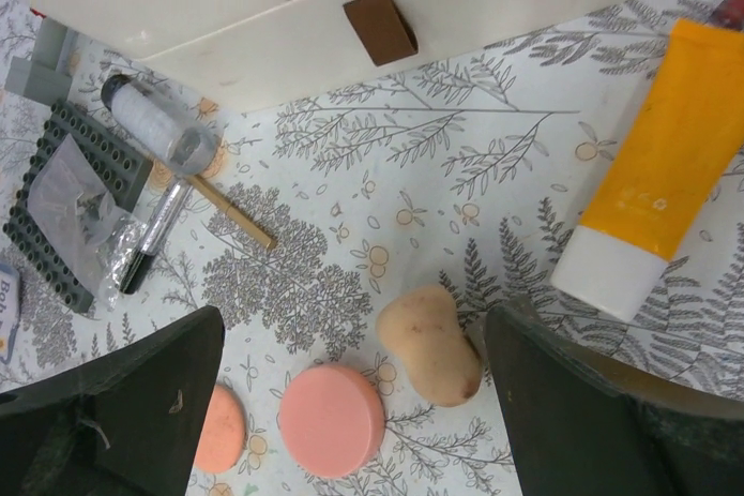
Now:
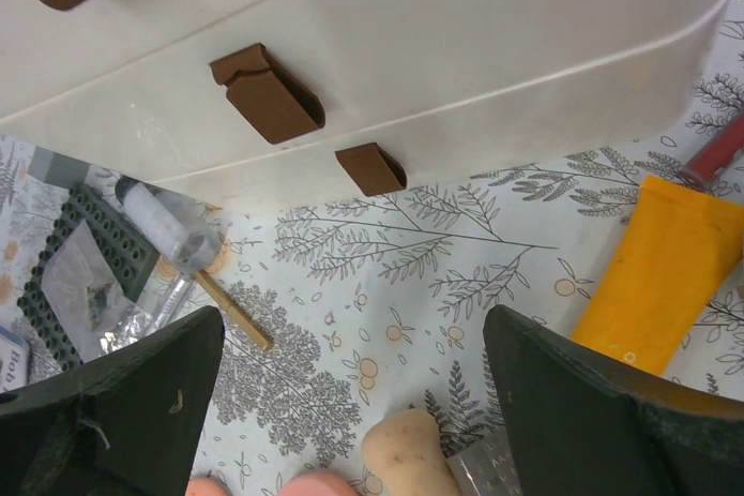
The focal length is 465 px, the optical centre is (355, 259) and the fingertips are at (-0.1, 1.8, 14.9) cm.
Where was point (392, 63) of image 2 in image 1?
out of view
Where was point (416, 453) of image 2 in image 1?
[435, 323]
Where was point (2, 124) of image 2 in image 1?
out of view
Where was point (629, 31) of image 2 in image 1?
out of view
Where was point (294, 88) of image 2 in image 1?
out of view
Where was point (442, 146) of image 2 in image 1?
[457, 2]
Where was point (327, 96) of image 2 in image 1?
out of view
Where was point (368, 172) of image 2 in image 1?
[379, 33]
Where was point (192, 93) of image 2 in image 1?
out of view
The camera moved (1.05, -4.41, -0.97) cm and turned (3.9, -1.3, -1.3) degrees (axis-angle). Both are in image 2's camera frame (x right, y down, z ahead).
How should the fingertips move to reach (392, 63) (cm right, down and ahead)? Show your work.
In image 1: out of view, so can't triangulate
Depth by eye ≈ 14.2 cm
Right of the camera = (x − centre x) × depth / focal length = (392 − 355) × 14.2 / 465 = 1.1 cm
Down from the camera = (y − centre y) × depth / focal length = (63 − 259) × 14.2 / 465 = -6.0 cm
Offset = (right, down, depth) − fingertips = (1.1, -6.0, 14.2) − (-0.1, 1.8, 14.9) = (1.2, -7.8, -0.7) cm
Between the fingers? no
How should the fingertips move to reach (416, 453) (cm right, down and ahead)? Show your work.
In image 1: (435, 323)
Lens distortion: small
Without the rotation = (435, 323) rotated by (-3.9, 1.3, 1.3) degrees = (445, 358)
Disparity in y = 358 − 453 = -95 px
Pixels from centre = 358 − 259 = 99 px
Depth = (focal length × move down − pixels from centre × move ahead) / disparity = (465 × (-4.41) − 99 × (-0.97)) / (-95) = (-2050.65 − (-96.03)) / (-95) = -1954.62 / (-95) = 20.6 cm
Right of the camera = (x − centre x) × depth / focal length = (416 − 355) × 20.6 / 465 = 2.7 cm
Down from the camera = (y − centre y) × depth / focal length = (453 − 259) × 20.6 / 465 = 8.6 cm
Offset = (right, down, depth) − fingertips = (2.7, 8.6, 20.6) − (-0.1, 1.8, 14.9) = (2.8, 6.8, 5.7) cm
Between the fingers? no
